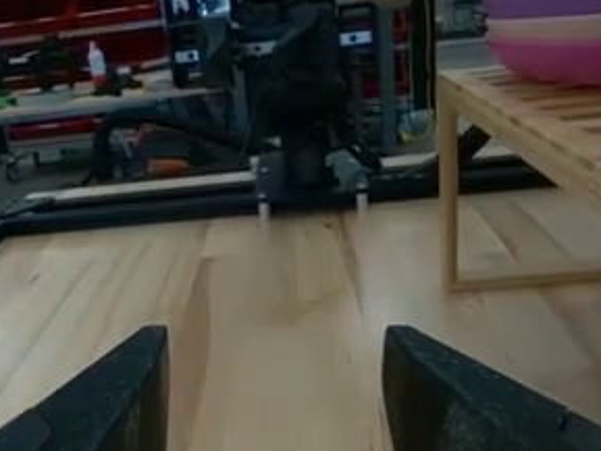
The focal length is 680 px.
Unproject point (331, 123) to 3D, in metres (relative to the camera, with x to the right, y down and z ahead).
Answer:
(0.031, -0.109, 0.738)

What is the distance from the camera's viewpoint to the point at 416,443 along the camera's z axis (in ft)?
0.308

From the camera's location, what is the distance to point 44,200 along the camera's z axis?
840mm

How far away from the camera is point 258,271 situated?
601 millimetres

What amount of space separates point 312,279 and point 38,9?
161.86 inches

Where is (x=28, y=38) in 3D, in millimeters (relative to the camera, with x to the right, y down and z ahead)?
(-1653, -1136, 3956)

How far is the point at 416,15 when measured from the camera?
12.616 ft

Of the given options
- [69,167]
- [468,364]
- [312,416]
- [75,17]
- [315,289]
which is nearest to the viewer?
[468,364]

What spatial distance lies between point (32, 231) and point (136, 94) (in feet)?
7.337

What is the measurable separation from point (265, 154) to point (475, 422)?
703 mm

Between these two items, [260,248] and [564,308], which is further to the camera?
[260,248]

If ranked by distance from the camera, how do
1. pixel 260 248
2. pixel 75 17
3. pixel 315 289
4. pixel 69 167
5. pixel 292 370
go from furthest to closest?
pixel 69 167
pixel 75 17
pixel 260 248
pixel 315 289
pixel 292 370

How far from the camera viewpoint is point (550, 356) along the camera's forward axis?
0.441m

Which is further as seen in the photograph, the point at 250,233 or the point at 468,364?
the point at 250,233

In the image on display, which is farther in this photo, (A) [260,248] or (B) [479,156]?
(B) [479,156]

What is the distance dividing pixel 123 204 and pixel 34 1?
3814 millimetres

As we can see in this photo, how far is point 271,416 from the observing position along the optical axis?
1.303ft

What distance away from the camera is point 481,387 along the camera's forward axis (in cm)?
8.4

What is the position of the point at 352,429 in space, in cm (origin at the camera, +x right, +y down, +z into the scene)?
(2.8, 11.5, 38.2)

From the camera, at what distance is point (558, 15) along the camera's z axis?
0.373m

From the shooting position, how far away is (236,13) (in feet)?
1.966

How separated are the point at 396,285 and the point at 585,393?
180mm

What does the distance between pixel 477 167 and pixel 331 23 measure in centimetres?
28.7
